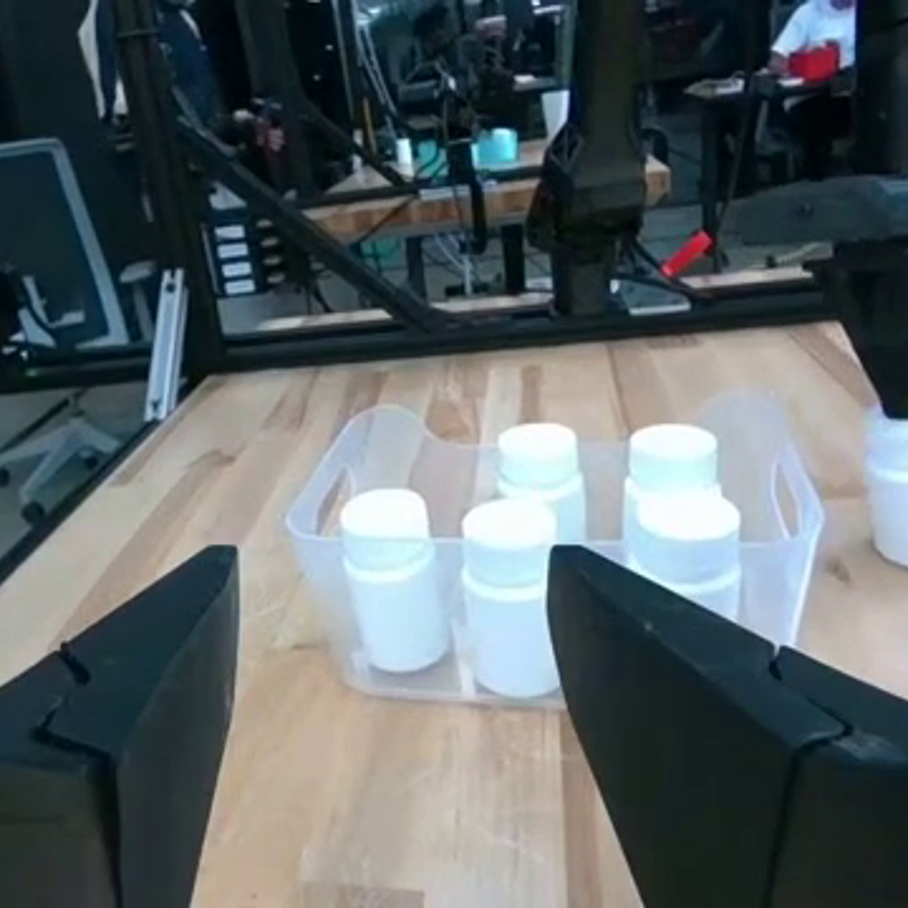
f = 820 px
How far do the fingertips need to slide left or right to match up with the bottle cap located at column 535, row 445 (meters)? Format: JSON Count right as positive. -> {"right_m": 0.064}
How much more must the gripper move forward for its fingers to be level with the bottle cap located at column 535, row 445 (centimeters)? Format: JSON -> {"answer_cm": 19.5}
